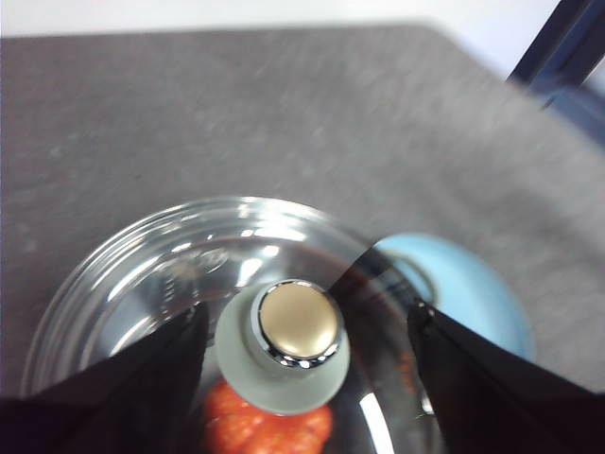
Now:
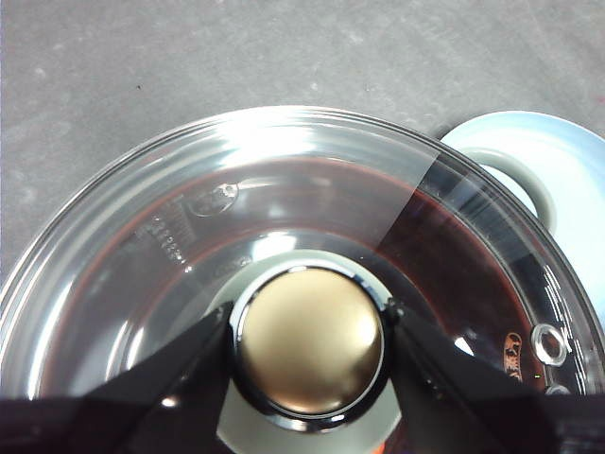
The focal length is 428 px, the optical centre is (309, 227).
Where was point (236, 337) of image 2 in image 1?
moved
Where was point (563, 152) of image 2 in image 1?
[451, 271]
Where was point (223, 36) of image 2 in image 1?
[210, 152]
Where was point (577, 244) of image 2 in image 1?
hidden
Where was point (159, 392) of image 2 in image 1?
on the gripper
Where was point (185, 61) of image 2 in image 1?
[178, 164]
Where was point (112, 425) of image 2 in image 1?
on the gripper
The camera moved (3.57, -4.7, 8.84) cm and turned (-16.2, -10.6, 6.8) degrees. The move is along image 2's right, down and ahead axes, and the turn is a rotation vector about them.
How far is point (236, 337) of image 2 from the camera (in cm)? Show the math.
Match in image 1: it moved, so can't triangulate
Depth by eye ≈ 11.3 cm
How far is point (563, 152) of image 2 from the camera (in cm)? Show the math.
Match in image 1: (451, 271)
Lens distortion: small
Without the rotation = (451, 271) rotated by (16.2, 10.6, -6.8) degrees = (547, 123)
Parallax in y = 123 - 152 = -29 px
Pixels from centre = 123 - 227 = -104 px
Depth = (focal length × move down - pixels from centre × move ahead) / parallax = (428 × (-4.7) - (-104) × 8.84) / (-29) = (-2011.6 - (-919.36)) / (-29) = -1092.24 / (-29) = 37.7 cm
